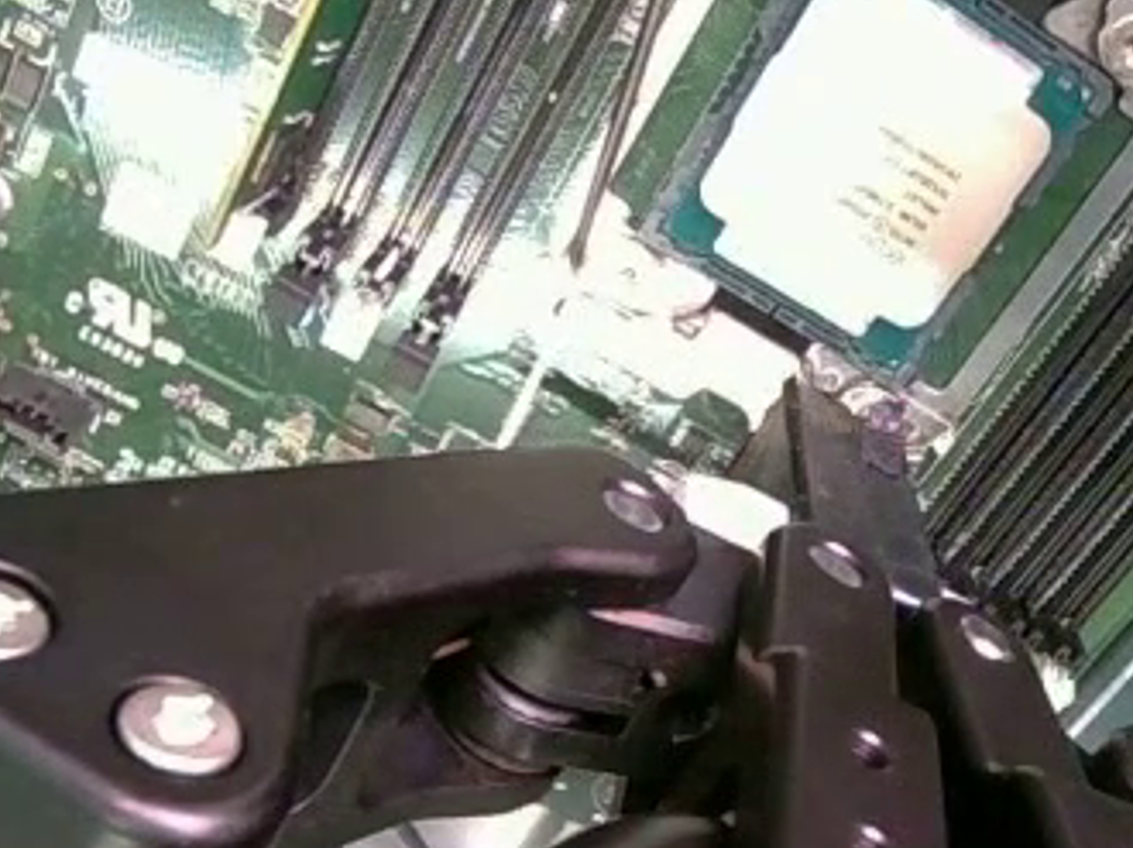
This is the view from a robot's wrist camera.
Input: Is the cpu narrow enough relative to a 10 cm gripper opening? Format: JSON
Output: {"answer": true}
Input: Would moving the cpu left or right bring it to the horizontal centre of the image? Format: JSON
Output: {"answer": "left"}
